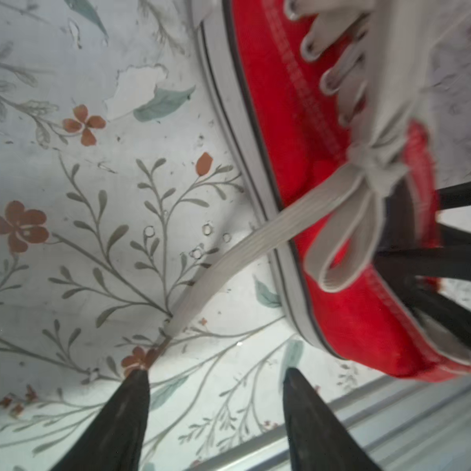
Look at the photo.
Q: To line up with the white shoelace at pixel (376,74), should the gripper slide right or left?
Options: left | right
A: right
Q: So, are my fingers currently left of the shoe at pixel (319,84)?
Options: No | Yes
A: Yes
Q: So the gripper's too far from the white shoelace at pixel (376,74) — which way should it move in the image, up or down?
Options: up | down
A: up
